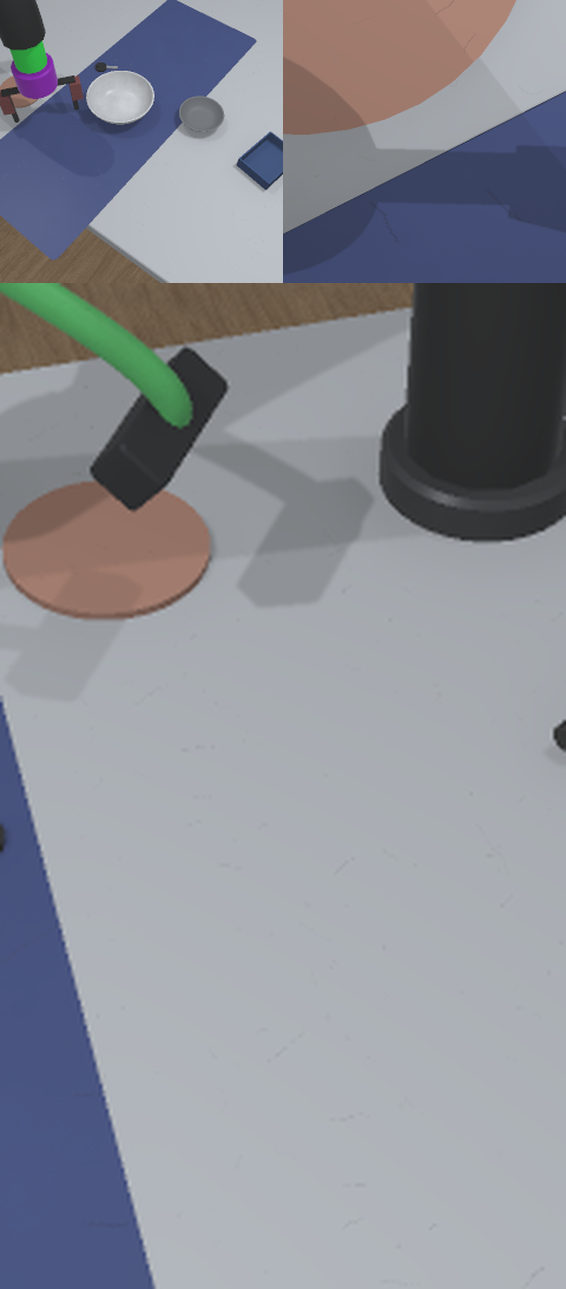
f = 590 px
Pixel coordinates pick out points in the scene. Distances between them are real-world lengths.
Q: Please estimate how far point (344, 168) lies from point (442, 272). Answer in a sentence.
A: The distance separating point (344, 168) and point (442, 272) is roughly 4.1 centimetres.
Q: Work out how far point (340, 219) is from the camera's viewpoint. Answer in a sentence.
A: Measured from the camera, point (340, 219) is 13.8 centimetres away.
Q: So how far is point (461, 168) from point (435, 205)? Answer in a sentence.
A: A string stretched from point (461, 168) to point (435, 205) would measure 1.3 centimetres.
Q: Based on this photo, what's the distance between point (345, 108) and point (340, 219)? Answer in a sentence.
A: A string stretched from point (345, 108) to point (340, 219) would measure 3.6 centimetres.
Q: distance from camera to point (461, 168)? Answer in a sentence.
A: The camera depth at point (461, 168) is 12.5 centimetres.
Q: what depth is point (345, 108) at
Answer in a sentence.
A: Point (345, 108) appears at a camera distance of 11.1 centimetres.
